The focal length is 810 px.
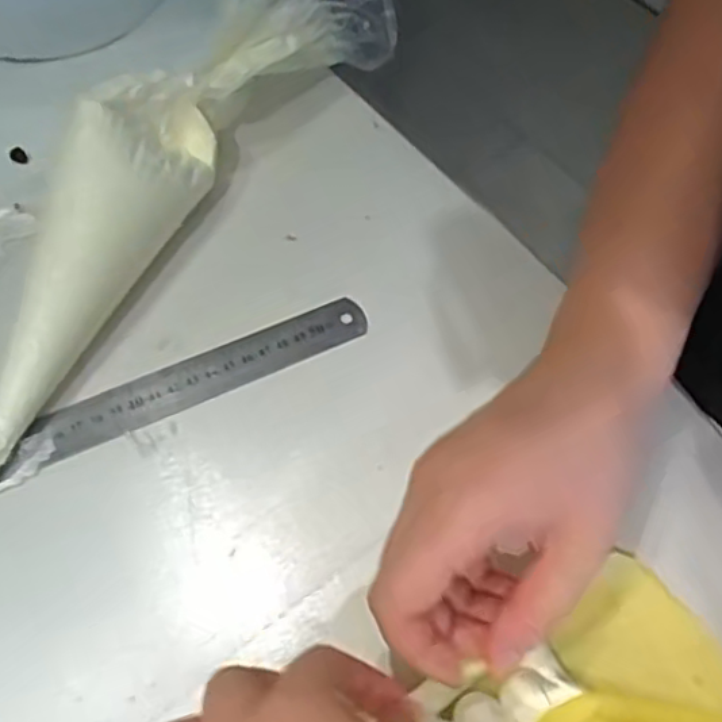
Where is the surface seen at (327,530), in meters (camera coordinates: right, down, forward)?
(-0.015, 0.079, 0.376)

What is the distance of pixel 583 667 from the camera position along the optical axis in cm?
34.9

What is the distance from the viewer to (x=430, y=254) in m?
0.456

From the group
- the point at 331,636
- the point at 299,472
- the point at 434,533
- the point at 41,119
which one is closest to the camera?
the point at 434,533

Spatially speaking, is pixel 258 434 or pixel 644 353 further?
pixel 258 434

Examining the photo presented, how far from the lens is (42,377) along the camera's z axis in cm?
38.1

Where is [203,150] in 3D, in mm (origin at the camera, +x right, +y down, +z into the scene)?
(-89, -119, 456)

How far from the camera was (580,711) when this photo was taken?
1.063 feet

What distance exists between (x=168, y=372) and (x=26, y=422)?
0.072m

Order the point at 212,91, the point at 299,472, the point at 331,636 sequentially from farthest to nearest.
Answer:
the point at 212,91
the point at 299,472
the point at 331,636

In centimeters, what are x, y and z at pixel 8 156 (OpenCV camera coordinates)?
(-21.2, -12.3, 48.4)

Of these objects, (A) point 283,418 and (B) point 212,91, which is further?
(B) point 212,91

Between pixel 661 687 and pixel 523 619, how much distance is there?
10.1cm

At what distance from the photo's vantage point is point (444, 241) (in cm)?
45.9

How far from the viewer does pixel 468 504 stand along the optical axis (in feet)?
0.903

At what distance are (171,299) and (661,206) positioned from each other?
0.827 feet

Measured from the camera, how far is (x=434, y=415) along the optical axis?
407 millimetres

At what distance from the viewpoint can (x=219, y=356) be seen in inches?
16.57

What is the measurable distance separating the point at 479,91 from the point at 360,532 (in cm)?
186.6

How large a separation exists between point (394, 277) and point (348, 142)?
112mm

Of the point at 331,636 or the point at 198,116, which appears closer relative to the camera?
the point at 331,636

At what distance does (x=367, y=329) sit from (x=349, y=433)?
0.060 metres

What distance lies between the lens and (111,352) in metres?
0.421
